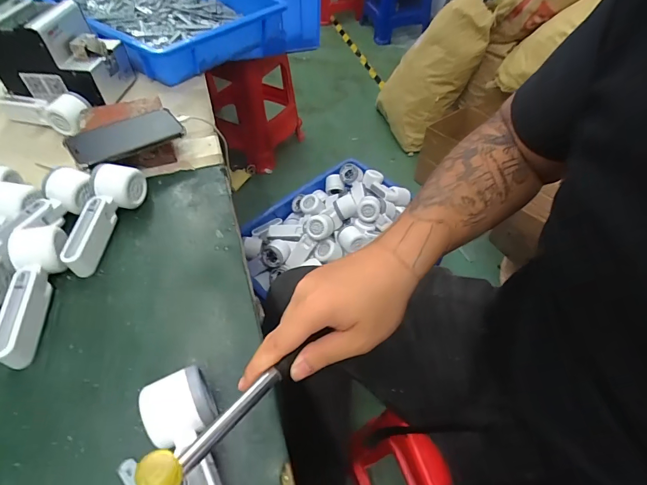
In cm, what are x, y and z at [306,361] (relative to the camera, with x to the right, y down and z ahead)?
(-1.4, 9.6, 30.3)

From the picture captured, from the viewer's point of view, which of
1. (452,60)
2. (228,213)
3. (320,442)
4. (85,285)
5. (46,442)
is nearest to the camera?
(46,442)

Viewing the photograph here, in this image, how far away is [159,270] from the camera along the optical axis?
1.594ft

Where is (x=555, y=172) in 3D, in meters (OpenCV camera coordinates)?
(0.247, -0.074, 0.400)

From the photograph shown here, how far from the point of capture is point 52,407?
376 millimetres

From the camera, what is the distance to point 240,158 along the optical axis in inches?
65.04

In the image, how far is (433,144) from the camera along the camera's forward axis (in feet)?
5.423

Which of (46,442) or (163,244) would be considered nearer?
(46,442)

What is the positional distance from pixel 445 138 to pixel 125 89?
4.318 feet

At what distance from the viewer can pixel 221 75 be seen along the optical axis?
1444mm

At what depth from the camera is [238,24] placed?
849 millimetres

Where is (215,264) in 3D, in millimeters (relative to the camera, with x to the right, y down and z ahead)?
(-141, 29, 491)

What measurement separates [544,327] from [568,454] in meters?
0.109

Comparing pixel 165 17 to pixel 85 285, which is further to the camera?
pixel 165 17

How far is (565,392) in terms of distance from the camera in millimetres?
347

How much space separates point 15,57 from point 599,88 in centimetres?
80.5

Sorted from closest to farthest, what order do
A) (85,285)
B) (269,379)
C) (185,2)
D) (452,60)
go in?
(269,379)
(85,285)
(185,2)
(452,60)

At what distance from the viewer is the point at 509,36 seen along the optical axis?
1.578 metres

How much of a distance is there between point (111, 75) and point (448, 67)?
1390 millimetres

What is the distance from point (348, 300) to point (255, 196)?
1456 mm

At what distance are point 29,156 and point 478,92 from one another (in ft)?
6.184

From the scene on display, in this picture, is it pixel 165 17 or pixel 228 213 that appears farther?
pixel 165 17

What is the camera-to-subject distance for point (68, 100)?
0.621 m
